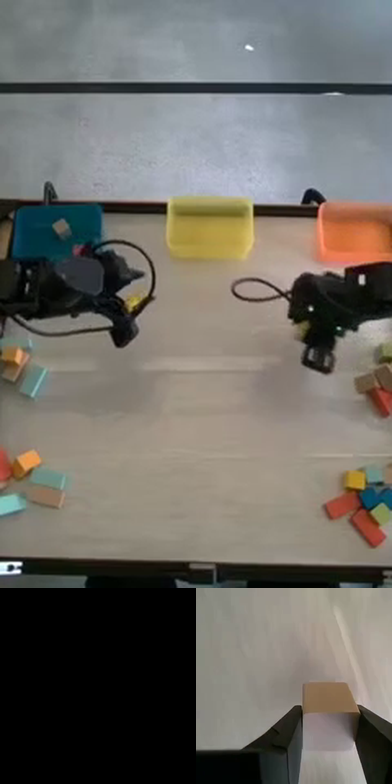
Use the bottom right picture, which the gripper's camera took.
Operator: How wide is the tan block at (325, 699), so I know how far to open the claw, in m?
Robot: Best guess: 0.029 meters.
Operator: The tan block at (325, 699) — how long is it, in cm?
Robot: Best guess, 4.1 centimeters.
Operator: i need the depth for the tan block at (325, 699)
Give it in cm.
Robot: Close to 9.9 centimeters.
